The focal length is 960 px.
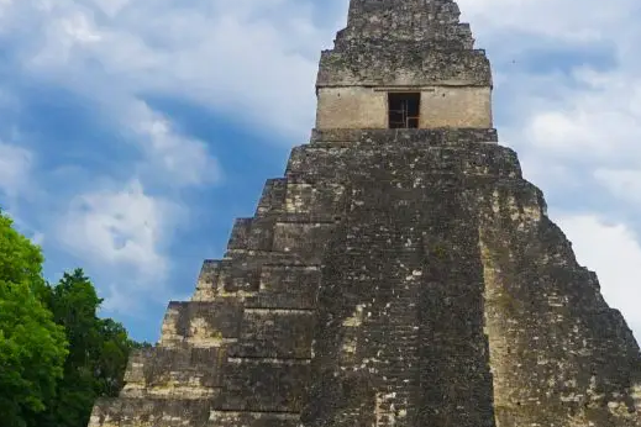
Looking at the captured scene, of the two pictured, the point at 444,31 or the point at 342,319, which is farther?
the point at 444,31

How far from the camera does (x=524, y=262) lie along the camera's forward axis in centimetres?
1699

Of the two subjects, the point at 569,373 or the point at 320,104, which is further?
the point at 320,104

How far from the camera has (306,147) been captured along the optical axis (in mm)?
20756

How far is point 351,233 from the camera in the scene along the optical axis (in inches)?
668

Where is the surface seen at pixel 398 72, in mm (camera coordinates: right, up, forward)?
(1785, 3220, 22033)

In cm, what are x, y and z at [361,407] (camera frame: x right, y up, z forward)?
(56, -266, 1310)

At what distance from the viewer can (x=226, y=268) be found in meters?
18.0

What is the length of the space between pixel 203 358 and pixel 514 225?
6133mm

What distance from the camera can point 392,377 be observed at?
44.3 feet

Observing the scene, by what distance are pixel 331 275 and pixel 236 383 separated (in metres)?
2.43

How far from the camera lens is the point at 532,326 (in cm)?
1599

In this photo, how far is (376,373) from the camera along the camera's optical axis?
536 inches

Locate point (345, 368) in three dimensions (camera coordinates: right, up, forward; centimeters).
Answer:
(36, -225, 1391)

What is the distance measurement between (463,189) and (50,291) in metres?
15.6

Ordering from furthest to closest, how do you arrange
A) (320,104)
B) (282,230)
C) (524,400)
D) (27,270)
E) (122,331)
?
(122,331)
(27,270)
(320,104)
(282,230)
(524,400)

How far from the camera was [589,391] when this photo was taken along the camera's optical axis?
1514 cm

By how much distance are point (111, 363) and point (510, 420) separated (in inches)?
702

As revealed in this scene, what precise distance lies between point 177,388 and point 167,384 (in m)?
0.18

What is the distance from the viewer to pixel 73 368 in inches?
1107

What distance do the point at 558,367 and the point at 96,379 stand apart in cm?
1680

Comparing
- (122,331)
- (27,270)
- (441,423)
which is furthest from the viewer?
(122,331)

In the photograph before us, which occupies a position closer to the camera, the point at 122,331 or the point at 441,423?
the point at 441,423
